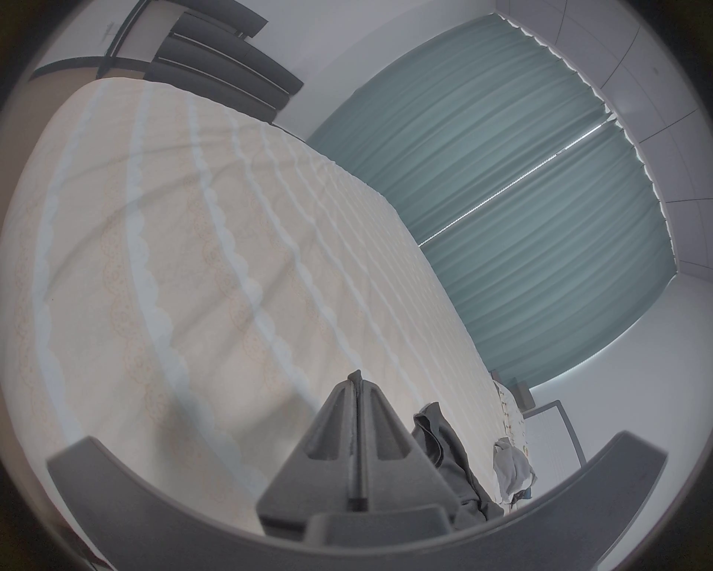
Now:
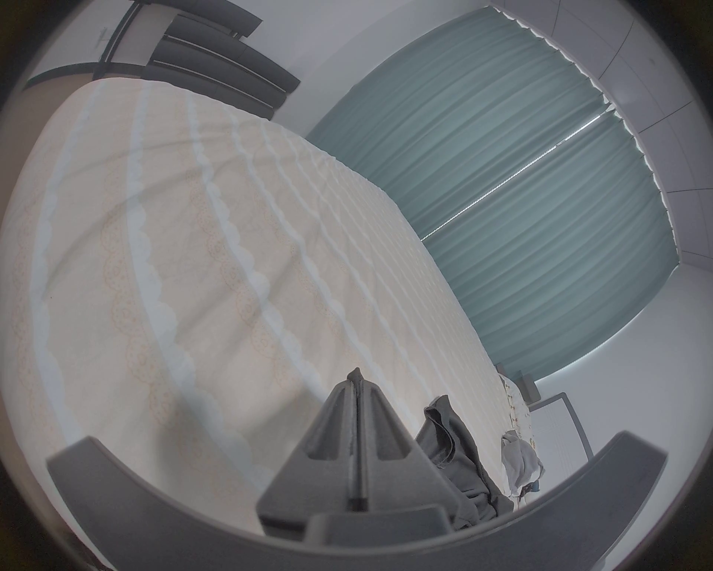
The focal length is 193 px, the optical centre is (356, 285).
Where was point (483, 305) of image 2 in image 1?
[478, 312]
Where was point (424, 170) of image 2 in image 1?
[423, 176]
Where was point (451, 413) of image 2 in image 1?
[441, 420]
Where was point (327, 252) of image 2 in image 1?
[321, 258]
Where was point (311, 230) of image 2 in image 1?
[307, 236]
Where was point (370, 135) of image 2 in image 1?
[370, 140]
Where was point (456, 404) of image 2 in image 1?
[447, 411]
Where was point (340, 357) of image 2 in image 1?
[330, 363]
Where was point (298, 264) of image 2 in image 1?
[292, 270]
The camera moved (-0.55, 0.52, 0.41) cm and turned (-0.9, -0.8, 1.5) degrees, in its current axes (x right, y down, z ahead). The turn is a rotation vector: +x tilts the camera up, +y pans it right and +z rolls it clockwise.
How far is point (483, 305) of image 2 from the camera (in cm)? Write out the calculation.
In image 1: (478, 312)
Lens distortion: too large to triangulate
Depth by eye ~ 141.3 cm
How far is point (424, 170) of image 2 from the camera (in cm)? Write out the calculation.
In image 1: (423, 176)
Lens distortion: too large to triangulate
Depth by eye ~ 139.1 cm
